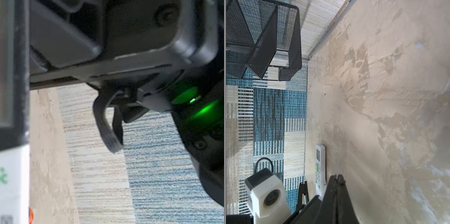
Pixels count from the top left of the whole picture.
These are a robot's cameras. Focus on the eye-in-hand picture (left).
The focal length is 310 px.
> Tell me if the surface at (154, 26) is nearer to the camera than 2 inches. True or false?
False.
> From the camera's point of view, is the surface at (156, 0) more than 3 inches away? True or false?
True.
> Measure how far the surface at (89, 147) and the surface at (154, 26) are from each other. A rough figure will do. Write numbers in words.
Twenty-three inches.
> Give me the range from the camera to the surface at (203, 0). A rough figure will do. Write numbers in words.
Five inches.
